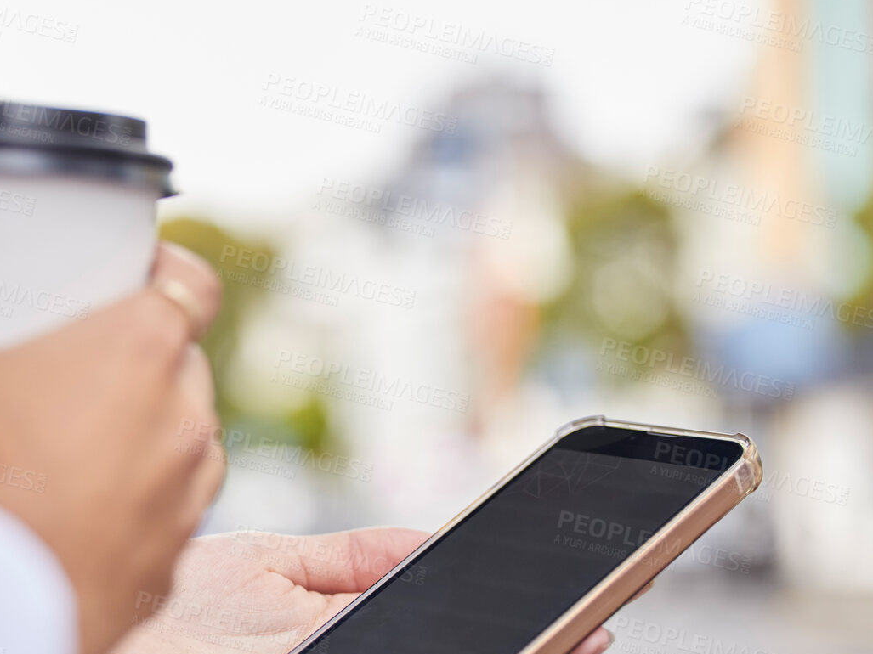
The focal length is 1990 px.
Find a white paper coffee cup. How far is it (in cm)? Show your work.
Position in the image: (58, 218)
Edges: (5, 347), (99, 115)
Span in the image = √((99 − 5)² + (347 − 115)²) = 250 px
True span ≈ 8.5 cm
Depth = focal length × true span / span in the image = 1990 × 8.5 / 250 = 67.7 cm
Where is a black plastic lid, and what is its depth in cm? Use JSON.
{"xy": [70, 144], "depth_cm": 65.9}
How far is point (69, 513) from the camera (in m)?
0.613
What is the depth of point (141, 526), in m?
0.632
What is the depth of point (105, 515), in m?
0.621
